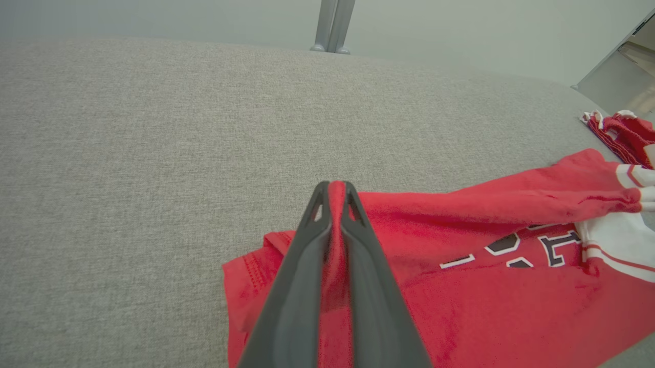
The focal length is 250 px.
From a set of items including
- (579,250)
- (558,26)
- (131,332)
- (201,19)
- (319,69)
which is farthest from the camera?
(558,26)

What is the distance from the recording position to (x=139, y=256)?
5.43 inches

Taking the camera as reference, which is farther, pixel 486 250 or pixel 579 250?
pixel 579 250

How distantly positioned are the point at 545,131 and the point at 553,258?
21.2 centimetres

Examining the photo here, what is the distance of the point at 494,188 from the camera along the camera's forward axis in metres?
0.21

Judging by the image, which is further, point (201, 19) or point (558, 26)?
point (558, 26)

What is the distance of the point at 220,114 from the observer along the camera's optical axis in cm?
21.5

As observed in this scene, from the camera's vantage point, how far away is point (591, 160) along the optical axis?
27.2cm

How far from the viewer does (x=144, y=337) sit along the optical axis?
11.9 cm

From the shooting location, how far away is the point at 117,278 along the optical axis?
0.13 m

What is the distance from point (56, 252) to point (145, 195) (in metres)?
0.05

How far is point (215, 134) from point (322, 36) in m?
0.51

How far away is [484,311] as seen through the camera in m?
0.16

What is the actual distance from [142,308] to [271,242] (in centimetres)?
7.4

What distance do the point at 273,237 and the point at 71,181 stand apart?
0.14 metres

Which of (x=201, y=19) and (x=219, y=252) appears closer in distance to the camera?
(x=219, y=252)

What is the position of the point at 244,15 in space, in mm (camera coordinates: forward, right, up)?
(527, -181, 347)

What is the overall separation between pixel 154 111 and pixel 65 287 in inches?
5.49

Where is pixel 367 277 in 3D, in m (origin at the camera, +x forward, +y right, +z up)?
(0.066, 0.010, -0.027)

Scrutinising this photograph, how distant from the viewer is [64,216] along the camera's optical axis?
14.1 cm

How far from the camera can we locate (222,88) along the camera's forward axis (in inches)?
9.37

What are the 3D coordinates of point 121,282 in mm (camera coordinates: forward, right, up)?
(129, -112, -58)

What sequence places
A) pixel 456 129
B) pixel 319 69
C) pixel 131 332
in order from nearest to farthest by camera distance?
pixel 131 332
pixel 456 129
pixel 319 69
